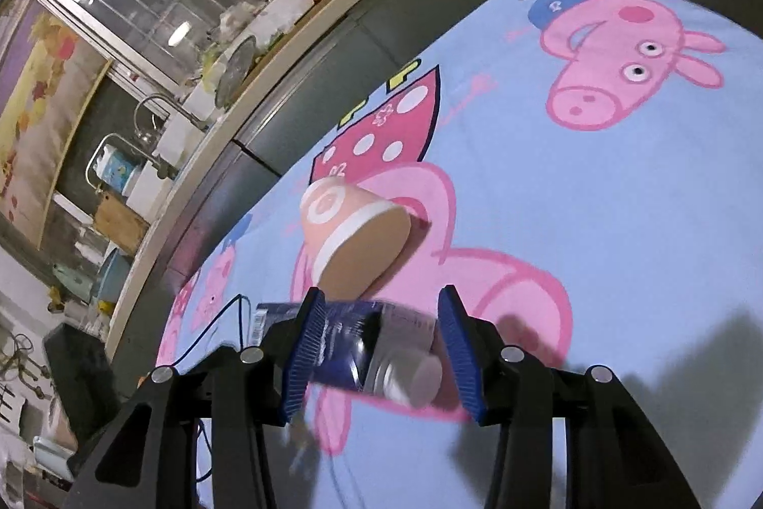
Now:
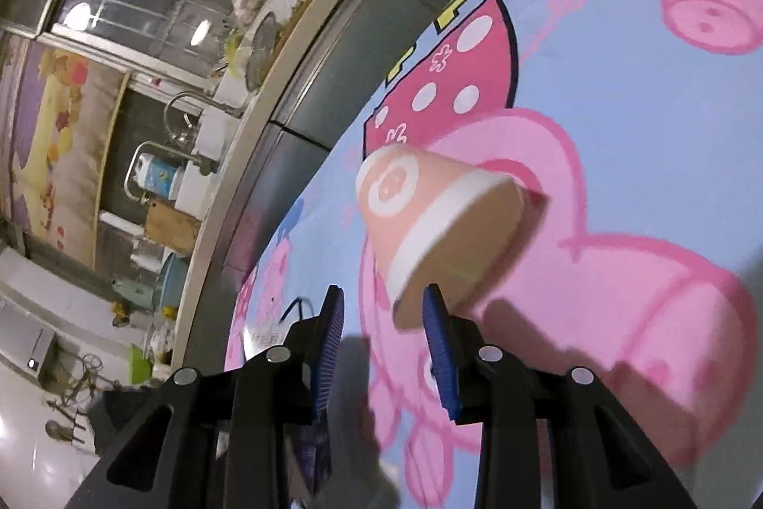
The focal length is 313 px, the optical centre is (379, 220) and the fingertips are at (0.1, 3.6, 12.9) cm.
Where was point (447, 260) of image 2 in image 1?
[350, 257]
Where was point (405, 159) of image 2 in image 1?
[338, 188]
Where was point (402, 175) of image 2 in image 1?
[334, 198]
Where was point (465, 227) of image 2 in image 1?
[367, 235]
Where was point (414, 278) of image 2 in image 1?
[326, 268]
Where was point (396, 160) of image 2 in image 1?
[332, 187]
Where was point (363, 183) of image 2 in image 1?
[305, 202]
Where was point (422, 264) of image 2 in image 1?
[333, 258]
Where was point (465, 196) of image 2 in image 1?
[370, 214]
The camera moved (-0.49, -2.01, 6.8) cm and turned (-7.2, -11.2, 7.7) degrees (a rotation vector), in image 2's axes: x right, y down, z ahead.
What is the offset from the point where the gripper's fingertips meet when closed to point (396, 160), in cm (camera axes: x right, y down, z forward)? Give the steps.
In image 1: (332, 187)
Lens distortion: too large to triangulate
Depth by eye ≈ 16.3 cm
Right of the camera = (x - centre x) * depth / focal length = (396 - 379) * 16.3 / 313 = 0.9 cm
Down from the camera = (y - centre y) * depth / focal length = (160 - 220) * 16.3 / 313 = -3.1 cm
Offset = (right, down, depth) - fingertips = (0.9, -3.1, 16.3) - (0.1, 3.6, 12.9) = (0.8, -6.7, 3.4) cm
If I closed now, would that point be between the fingertips? no
